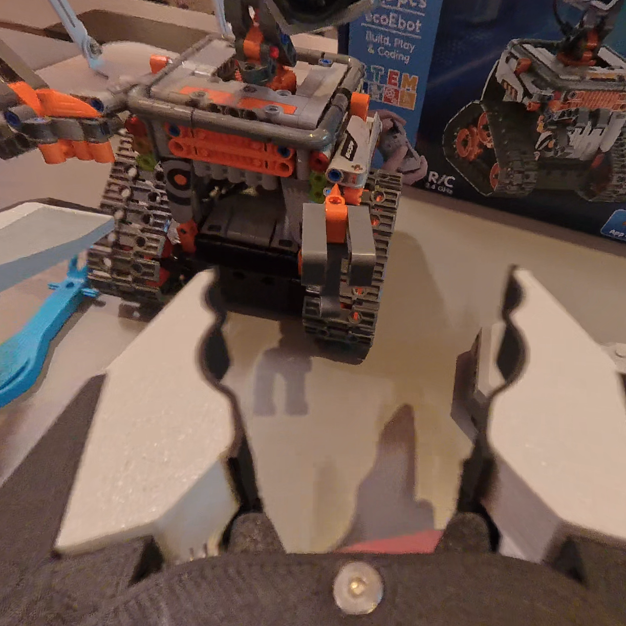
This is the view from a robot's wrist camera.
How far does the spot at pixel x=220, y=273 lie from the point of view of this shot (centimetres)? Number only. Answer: 23.5
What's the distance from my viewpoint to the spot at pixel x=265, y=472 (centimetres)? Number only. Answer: 19.6
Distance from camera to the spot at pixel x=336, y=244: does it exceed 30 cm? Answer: No.
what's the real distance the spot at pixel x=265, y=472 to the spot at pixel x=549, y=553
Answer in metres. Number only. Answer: 0.151
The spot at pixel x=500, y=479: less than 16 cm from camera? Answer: Yes.
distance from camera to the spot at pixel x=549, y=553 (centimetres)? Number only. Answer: 6.1
